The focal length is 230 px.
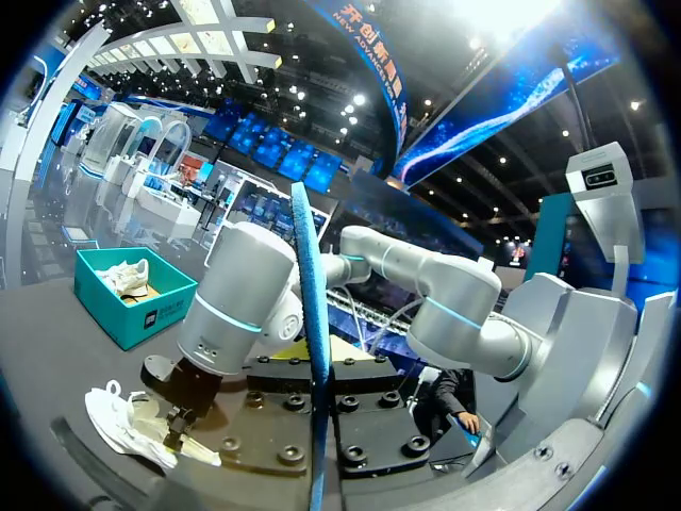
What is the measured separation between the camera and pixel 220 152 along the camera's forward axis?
19.799ft

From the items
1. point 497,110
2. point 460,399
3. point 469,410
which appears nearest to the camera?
point 469,410

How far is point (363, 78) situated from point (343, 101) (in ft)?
3.67

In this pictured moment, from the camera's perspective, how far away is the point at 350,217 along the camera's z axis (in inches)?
98.73

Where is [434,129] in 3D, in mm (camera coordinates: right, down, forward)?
(2053, -2525, 3700)

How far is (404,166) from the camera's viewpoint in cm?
518.9

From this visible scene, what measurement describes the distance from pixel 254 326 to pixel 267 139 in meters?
7.34

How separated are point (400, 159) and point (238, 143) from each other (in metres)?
4.93

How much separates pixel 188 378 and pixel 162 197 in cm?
534.3

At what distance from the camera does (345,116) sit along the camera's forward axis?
5.15m

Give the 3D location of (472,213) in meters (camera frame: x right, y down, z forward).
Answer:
(4.949, -1.455, 6.765)

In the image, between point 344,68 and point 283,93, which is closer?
point 344,68

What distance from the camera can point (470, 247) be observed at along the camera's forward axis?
255.9cm

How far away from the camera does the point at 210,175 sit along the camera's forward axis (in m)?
5.81

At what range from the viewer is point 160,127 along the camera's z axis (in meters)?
3.63

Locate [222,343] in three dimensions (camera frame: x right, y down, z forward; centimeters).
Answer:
(-12.3, 9.9, 21.8)

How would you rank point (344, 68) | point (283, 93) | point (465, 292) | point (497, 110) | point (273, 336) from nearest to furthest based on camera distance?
1. point (273, 336)
2. point (465, 292)
3. point (497, 110)
4. point (344, 68)
5. point (283, 93)

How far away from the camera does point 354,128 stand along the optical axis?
5518 millimetres

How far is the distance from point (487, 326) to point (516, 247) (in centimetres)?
862.0

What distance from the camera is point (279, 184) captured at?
635.8cm

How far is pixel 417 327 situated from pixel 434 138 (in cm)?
480.6

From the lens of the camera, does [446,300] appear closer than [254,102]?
Yes

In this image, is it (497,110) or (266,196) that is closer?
(497,110)
